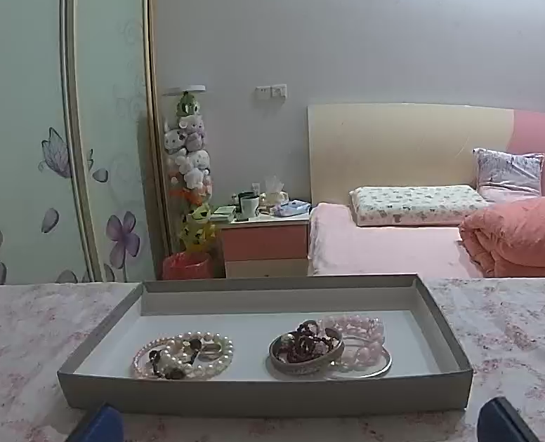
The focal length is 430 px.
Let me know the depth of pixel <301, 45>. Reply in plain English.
Looks like 7.4 feet.
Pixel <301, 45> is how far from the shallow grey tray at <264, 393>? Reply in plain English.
They're about 7.4 feet apart.
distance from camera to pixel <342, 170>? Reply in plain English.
I'd say 7.6 feet.
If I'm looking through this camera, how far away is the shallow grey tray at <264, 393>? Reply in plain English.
Looks like 0.9 feet.
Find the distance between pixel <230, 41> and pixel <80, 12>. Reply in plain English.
3.1 feet
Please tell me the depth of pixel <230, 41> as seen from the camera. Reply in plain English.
It's about 7.5 feet away.
